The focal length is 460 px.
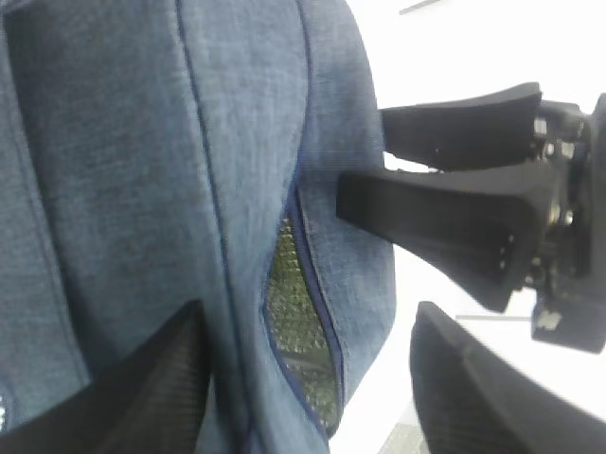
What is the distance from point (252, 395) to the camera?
120 millimetres

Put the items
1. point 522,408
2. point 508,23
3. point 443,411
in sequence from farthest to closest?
point 508,23
point 443,411
point 522,408

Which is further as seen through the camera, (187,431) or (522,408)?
(187,431)

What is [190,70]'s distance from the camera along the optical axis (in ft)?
0.35

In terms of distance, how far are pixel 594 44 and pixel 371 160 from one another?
963mm

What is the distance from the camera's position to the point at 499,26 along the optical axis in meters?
0.98

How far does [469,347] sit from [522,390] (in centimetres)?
1.5

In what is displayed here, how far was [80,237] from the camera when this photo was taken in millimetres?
121

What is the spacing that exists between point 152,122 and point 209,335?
0.05 metres

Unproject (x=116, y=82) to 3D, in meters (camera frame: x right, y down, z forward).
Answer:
(-0.044, -0.031, 0.111)

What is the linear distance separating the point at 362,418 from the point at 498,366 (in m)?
0.50

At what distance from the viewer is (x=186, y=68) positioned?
107 mm

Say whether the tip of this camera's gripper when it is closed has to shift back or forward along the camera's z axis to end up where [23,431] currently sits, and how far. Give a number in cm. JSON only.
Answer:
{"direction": "back", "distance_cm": 5.4}

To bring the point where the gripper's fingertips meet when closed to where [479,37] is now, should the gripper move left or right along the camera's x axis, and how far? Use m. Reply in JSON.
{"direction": "right", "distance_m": 0.371}

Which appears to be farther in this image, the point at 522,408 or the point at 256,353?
the point at 256,353

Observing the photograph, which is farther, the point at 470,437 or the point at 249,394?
the point at 249,394

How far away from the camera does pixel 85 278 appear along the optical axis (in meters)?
0.12

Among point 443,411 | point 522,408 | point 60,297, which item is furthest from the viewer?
point 60,297

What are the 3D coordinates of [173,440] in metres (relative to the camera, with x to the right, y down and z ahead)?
(-0.026, 0.045, 0.093)

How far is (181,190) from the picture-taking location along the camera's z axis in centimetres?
11.1

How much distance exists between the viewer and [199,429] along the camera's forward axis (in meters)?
0.11

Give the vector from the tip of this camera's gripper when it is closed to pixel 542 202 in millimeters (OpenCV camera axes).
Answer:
(71, -35, 24)

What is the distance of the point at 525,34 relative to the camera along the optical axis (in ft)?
3.15

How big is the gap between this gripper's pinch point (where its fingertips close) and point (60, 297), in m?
0.07

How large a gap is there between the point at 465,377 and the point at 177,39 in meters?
0.09

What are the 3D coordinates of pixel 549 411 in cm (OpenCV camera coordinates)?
(3.8, 3.1, 7.2)
